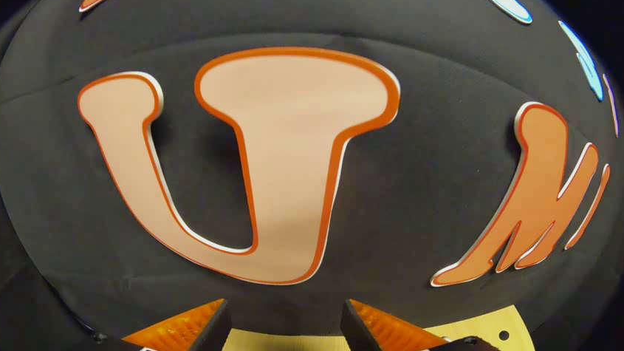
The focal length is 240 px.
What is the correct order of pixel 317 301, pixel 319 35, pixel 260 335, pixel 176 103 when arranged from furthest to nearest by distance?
pixel 260 335 > pixel 317 301 > pixel 176 103 > pixel 319 35

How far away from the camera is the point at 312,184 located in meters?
0.201

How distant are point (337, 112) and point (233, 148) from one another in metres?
0.097

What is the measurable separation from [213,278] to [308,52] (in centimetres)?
36.0

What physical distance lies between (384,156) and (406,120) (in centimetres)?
4.1

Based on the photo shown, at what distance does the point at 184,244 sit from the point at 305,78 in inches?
10.43

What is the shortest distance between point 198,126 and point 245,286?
10.70 inches

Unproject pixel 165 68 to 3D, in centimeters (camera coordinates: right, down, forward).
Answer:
(-12.6, -11.5, 16.3)

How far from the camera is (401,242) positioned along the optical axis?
9.98 inches

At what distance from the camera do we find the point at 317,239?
0.230m

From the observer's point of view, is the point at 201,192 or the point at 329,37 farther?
the point at 201,192

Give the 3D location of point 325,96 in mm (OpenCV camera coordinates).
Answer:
(10, -63, 159)

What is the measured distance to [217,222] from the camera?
0.238 m

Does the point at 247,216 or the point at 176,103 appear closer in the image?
the point at 176,103

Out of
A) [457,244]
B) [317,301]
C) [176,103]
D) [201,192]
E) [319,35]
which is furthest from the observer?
[317,301]

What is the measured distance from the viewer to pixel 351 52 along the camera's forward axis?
163 mm

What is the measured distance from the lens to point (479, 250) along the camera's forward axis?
0.862ft

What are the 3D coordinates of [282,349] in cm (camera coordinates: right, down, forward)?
(-6.5, 53.1, 47.6)

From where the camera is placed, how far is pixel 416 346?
2.82 inches

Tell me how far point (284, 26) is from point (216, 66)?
0.065m

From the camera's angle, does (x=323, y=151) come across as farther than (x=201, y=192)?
No

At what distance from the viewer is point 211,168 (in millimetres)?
212

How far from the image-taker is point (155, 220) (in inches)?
9.68
